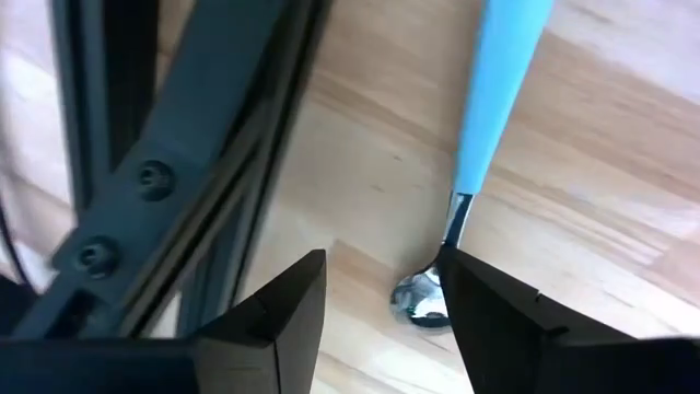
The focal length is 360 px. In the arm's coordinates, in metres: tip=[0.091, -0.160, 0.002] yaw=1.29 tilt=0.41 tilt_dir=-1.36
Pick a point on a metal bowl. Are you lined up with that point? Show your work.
Metal bowl: pixel (424, 301)
Where the gripper would land: (398, 234)
Error right in the picture ≈ 0.013 m
Error up in the picture ≈ -0.023 m
Picture right, in the arm's axes = (cos(yaw), sin(yaw)) = (cos(1.29), sin(1.29)) = (0.277, 0.961)
Picture up, in the arm's axes = (-sin(yaw), cos(yaw)) = (-0.961, 0.277)
Move = error right × picture right + error up × picture up = 0.013 × (0.277, 0.961) + (-0.023) × (-0.961, 0.277) = (0.026, 0.006) m
New position = tip + move = (0.091, -0.160) + (0.026, 0.006) = (0.117, -0.154) m
Length of the move = √(0.026² + 0.006²) = 0.027 m
Lined up (within 0.02 m)? 0.027 ≥ 0.02, so no
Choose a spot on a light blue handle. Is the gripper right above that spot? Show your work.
Light blue handle: pixel (498, 76)
Where the gripper would land: (398, 234)
Error right in the picture ≈ 0.023 m
Error up in the picture ≈ 0.055 m
Picture right, in the arm's axes = (cos(yaw), sin(yaw)) = (cos(1.29), sin(1.29)) = (0.277, 0.961)
Picture up, in the arm's axes = (-sin(yaw), cos(yaw)) = (-0.961, 0.277)
Move = error right × picture right + error up × picture up = 0.023 × (0.277, 0.961) + 0.055 × (-0.961, 0.277) = (-0.046, 0.037) m
New position = tip + move = (0.091, -0.160) + (-0.046, 0.037) = (0.045, -0.123) m
Length of the move = √((-0.046)² + 0.037²) = 0.059 m
Lined up (within 0.02 m)? 0.059 ≥ 0.02, so no
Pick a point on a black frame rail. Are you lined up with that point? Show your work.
Black frame rail: pixel (197, 187)
Where the gripper would land: (398, 234)
Error right in the picture ≈ -0.034 m
Error up in the picture ≈ 0.036 m
Picture right, in the arm's axes = (cos(yaw), sin(yaw)) = (cos(1.29), sin(1.29)) = (0.277, 0.961)
Picture up, in the arm's axes = (-sin(yaw), cos(yaw)) = (-0.961, 0.277)
Move = error right × picture right + error up × picture up = -0.034 × (0.277, 0.961) + 0.036 × (-0.961, 0.277) = (-0.044, -0.023) m
New position = tip + move = (0.091, -0.160) + (-0.044, -0.023) = (0.047, -0.183) m
Length of the move = √((-0.044)² + (-0.023)²) = 0.050 m
Lined up (within 0.02 m)? 0.050 ≥ 0.02, so no
